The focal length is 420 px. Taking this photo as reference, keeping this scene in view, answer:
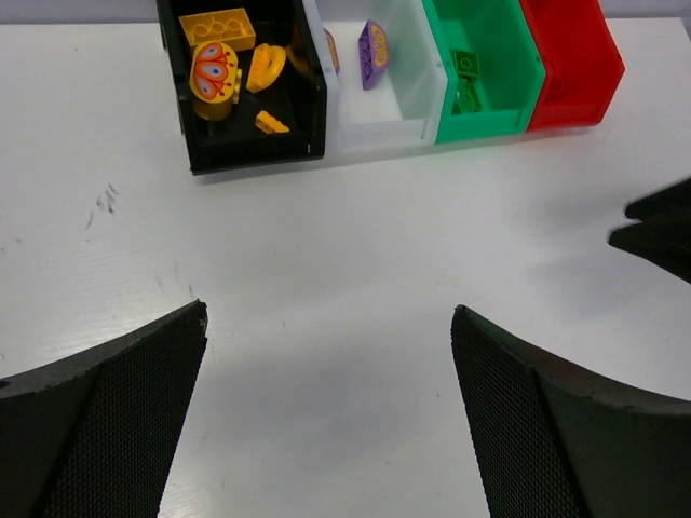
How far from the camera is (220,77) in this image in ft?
1.23

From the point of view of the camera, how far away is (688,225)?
11.04 inches

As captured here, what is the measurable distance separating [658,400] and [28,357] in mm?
388

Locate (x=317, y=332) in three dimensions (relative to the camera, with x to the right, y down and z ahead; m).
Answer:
(-0.024, 0.065, 0.387)

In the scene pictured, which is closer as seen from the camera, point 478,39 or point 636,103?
point 478,39

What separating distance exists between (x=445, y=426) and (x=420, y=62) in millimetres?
355

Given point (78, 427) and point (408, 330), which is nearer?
point (78, 427)

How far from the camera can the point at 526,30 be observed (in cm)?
44.0

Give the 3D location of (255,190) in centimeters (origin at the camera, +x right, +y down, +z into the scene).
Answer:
(-8.4, -6.7, 39.9)

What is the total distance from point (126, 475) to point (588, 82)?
0.60 meters

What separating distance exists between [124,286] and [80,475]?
0.987 ft

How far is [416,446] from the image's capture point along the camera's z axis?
390 mm

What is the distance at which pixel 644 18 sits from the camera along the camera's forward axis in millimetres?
635

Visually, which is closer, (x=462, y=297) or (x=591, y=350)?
(x=462, y=297)

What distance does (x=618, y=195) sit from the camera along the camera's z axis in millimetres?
536

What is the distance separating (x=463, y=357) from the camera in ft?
0.43

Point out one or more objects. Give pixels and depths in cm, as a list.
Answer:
- black bin [254, 160]: 37.4 cm
- green bin [486, 121]: 44.5 cm
- red bin [572, 65]: 52.4 cm
- white bin [378, 135]: 40.6 cm

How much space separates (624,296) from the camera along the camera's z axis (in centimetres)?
50.3
